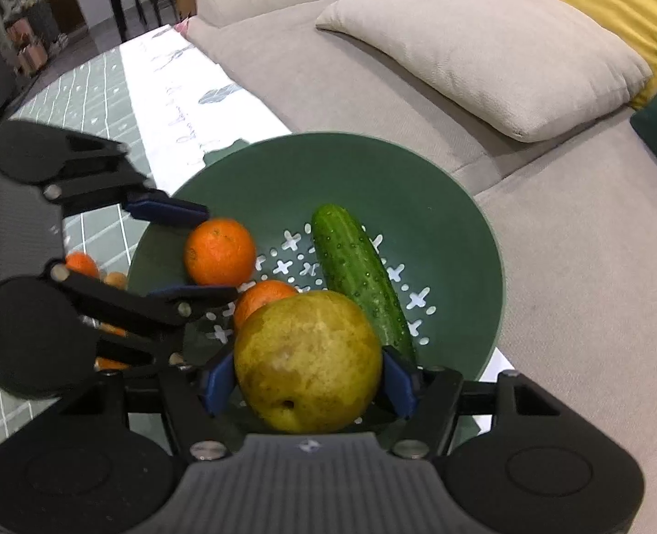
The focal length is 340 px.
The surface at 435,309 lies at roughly 21.0 centimeters from the camera.
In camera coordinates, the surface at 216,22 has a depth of 66.7 centimeters.
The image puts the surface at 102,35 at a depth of 265.8 centimeters.
